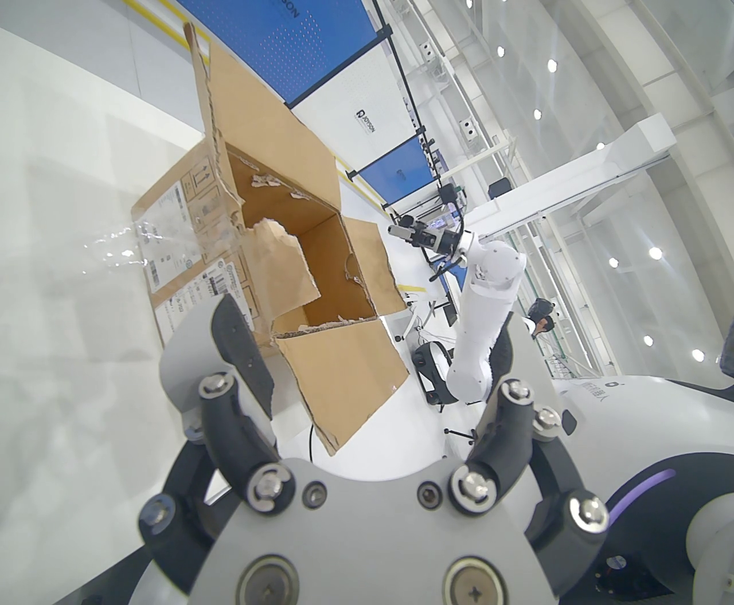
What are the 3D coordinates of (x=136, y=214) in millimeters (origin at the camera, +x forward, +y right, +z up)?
(335, -305, 113)

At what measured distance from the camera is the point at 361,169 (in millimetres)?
3551

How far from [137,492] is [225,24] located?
2.573m

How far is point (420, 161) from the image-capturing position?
12.194 ft

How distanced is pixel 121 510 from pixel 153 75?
188.6 cm

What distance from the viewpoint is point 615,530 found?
0.259 m

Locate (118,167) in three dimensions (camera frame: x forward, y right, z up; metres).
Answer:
(0.345, -0.345, 0.182)

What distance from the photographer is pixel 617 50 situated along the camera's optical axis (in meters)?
3.676

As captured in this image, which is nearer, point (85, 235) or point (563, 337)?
point (85, 235)

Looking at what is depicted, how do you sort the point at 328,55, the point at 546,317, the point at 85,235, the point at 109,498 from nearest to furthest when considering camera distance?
the point at 109,498, the point at 85,235, the point at 328,55, the point at 546,317

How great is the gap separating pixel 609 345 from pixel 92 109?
25.266ft

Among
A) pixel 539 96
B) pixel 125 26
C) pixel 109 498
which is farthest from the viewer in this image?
pixel 539 96

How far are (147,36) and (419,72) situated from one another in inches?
219.48

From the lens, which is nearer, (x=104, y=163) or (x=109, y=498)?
(x=109, y=498)

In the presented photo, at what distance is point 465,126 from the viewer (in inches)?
225.55

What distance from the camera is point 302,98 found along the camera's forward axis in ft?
7.765

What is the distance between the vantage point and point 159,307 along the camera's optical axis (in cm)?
31.6

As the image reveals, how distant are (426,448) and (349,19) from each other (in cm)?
353.0

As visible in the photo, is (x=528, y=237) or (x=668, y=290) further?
(x=528, y=237)

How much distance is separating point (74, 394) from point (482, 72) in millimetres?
7858

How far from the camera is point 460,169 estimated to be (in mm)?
5761

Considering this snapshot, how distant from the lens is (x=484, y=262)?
55.9cm

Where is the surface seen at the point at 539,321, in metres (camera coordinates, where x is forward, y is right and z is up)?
(2.747, 1.672, -0.193)
